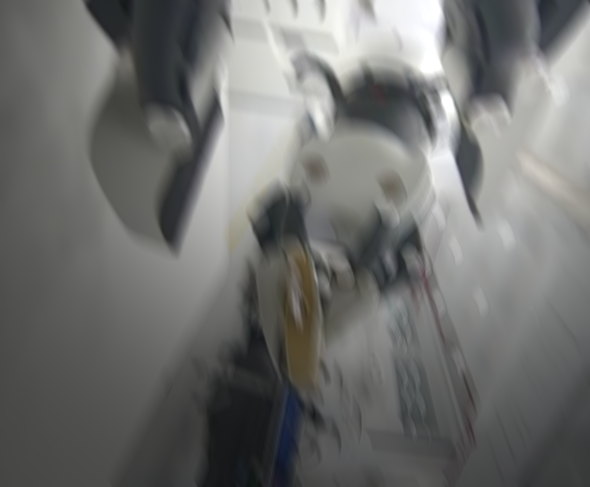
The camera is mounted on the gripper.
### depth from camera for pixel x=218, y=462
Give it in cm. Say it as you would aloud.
three hundred seventeen centimetres

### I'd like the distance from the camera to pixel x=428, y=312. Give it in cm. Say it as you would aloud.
six hundred sixty-six centimetres

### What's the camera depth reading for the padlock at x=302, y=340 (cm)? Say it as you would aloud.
fifteen centimetres

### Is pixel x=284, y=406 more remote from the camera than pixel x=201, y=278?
yes

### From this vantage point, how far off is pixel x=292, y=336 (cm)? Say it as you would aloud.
sixteen centimetres

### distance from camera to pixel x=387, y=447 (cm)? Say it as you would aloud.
five hundred ninety-two centimetres

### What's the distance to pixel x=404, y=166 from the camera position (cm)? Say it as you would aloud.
twenty centimetres

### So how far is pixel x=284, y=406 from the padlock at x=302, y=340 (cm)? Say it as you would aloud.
three hundred fifty-six centimetres

